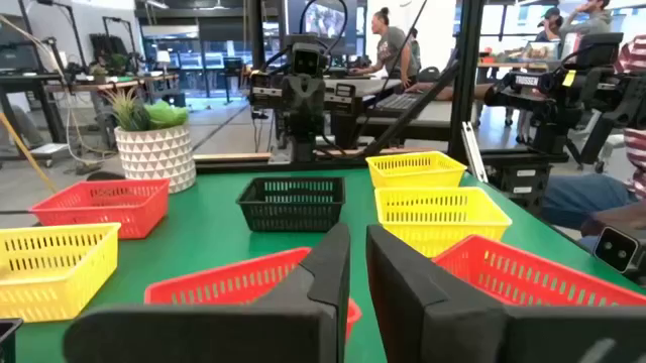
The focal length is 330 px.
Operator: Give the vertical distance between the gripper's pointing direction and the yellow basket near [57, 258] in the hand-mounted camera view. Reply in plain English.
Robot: Around 0.160 m down, I think.
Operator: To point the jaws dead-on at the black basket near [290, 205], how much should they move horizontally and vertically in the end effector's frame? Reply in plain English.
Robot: Shift 0.061 m left and 0.130 m down.
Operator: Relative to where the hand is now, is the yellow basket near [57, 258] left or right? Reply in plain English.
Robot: Should be left.
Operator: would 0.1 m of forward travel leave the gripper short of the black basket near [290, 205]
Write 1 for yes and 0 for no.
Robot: 1
